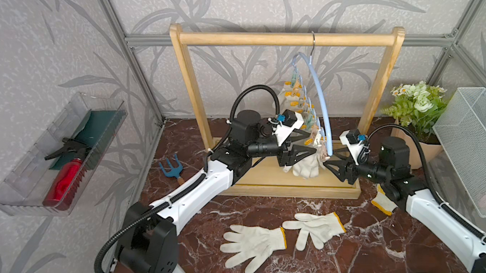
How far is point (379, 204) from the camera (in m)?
0.95
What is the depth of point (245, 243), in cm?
85.8
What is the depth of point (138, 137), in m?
1.11
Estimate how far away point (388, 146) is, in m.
0.64
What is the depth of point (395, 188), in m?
0.62
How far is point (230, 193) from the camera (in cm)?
96.5
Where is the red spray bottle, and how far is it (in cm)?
(63, 186), 60.1 cm
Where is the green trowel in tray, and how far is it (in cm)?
(96, 128), 77.1 cm
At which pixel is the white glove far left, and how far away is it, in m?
(257, 245), 0.855 m
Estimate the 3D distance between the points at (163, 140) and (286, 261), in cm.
72.5
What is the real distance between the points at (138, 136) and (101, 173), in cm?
26.4
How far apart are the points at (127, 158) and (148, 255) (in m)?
0.69
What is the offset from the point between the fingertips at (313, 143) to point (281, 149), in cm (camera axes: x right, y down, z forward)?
-8.9, 1.3, -5.6
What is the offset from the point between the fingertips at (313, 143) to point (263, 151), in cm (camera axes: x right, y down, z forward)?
-13.4, 1.9, -5.3
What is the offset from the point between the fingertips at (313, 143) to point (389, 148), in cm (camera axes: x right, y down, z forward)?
17.1, 1.1, -9.0
